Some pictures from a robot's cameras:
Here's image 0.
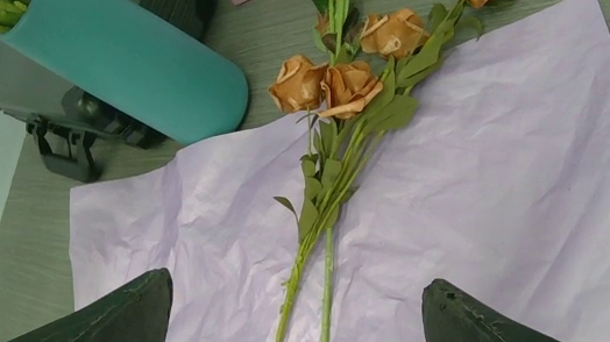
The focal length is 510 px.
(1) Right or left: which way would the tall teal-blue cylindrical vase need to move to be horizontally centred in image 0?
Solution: right
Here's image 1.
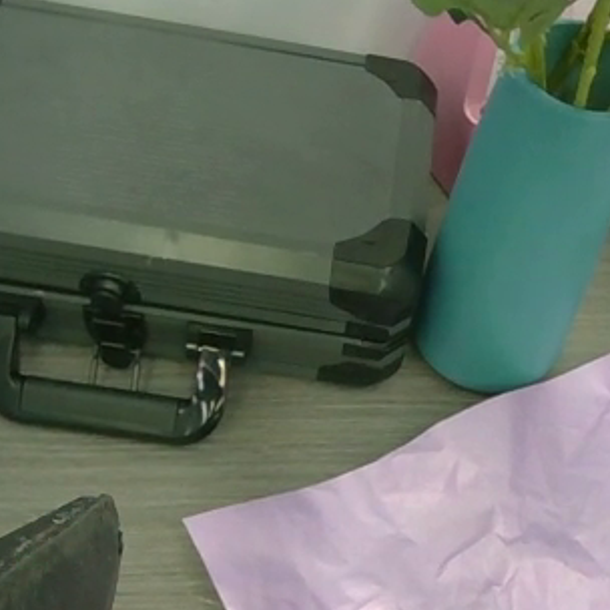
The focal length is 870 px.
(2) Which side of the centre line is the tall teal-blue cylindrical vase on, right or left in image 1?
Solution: right
